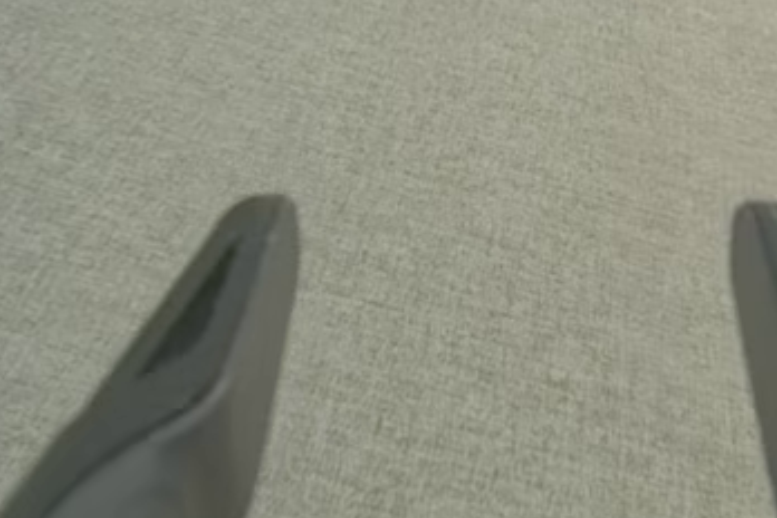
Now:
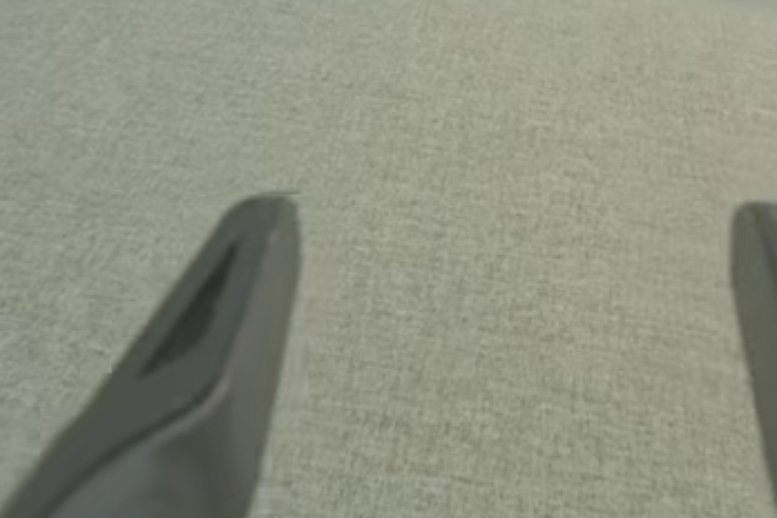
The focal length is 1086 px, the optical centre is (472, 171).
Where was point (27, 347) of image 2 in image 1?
out of view
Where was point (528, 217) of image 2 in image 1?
[465, 80]
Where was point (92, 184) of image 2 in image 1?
[31, 1]
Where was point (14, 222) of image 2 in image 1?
out of view
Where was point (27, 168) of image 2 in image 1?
out of view
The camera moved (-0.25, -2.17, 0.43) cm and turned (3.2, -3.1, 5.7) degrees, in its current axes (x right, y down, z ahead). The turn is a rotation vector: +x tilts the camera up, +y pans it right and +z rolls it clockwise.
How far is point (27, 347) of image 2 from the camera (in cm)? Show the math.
Same point in image 1: out of view, so can't triangulate
Depth ≈ 24.6 cm
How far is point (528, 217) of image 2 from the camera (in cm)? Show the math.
Same point in image 1: (465, 80)
Lens distortion: small
With the camera's turn undone = (465, 80) rotated by (-3.2, 3.1, -5.7) degrees = (518, 139)
Disparity in y = 139 - 217 = -78 px
Pixels from centre = 139 - 171 = -32 px
Depth = (focal length * move down - pixels from centre * move ahead) / disparity = (1086 * (-2.17) - (-32) * 0.43) / (-78) = (-2356.62 - (-13.76)) / (-78) = -2342.86 / (-78) = 30.0 cm
